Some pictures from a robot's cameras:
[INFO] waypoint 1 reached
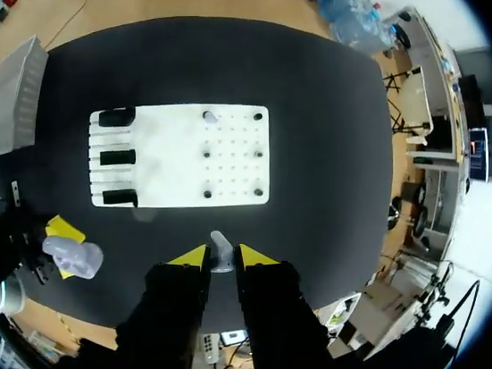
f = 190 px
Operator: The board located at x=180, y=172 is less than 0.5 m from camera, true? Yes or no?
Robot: yes
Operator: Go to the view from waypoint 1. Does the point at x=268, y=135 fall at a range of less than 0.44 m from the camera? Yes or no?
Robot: yes
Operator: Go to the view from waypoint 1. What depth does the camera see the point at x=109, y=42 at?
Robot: 0.20 m
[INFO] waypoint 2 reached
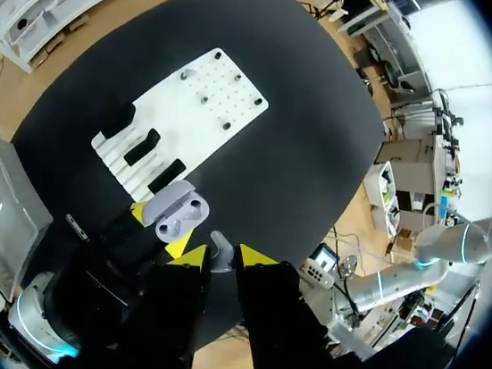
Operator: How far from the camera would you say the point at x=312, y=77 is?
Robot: 0.38 m
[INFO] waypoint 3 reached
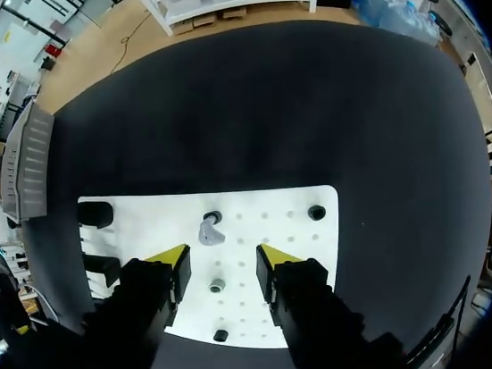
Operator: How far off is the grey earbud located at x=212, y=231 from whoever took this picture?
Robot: 0.12 m
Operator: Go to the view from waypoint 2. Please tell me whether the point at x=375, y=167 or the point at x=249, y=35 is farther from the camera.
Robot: the point at x=375, y=167
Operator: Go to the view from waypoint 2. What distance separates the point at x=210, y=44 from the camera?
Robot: 0.29 m
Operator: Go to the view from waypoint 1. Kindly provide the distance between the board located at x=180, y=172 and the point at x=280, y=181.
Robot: 0.16 m
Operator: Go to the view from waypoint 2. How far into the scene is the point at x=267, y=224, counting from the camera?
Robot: 0.37 m
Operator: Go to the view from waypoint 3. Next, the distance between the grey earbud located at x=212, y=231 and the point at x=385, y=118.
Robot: 0.18 m
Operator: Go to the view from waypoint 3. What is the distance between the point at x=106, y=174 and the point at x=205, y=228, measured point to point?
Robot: 0.16 m
